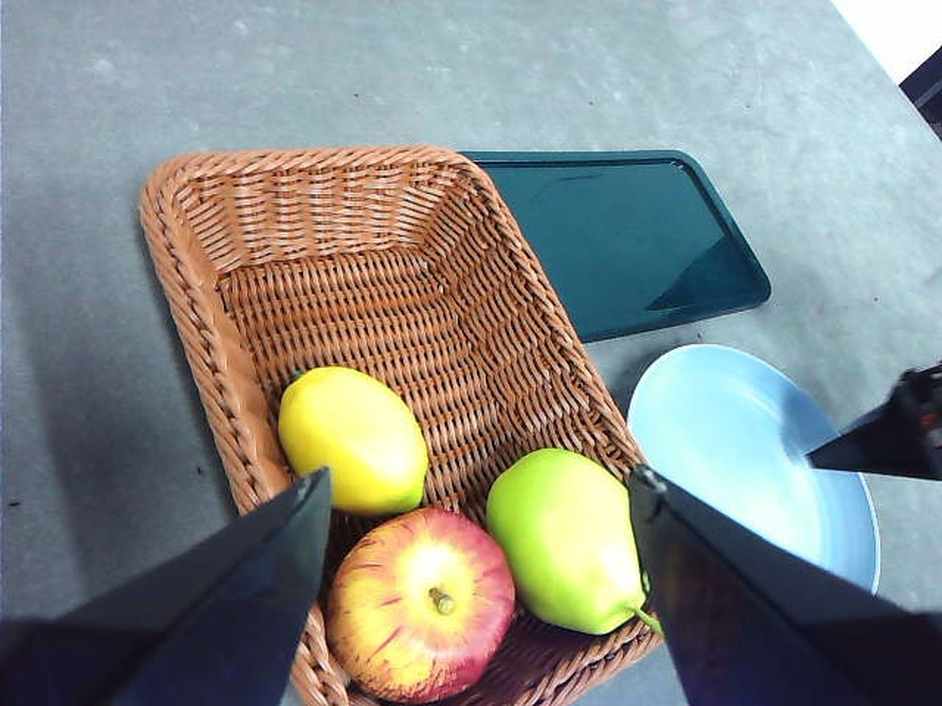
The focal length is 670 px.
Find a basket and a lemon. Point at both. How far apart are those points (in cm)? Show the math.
Basket: at (199, 281), depth: about 29.8 cm
Lemon: at (355, 436), depth: about 29.3 cm
Difference in the image plane: about 9.8 cm
Depth difference = 29.8 - 29.3 = 0.5 cm
Distance = sqrt(difference in the image plane^2 + depth difference^2) = sqrt(9.8^2 + 0.5^2) = 9.8 cm
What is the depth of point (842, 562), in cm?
45.1
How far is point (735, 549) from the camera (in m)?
0.078
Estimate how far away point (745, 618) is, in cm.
6.9
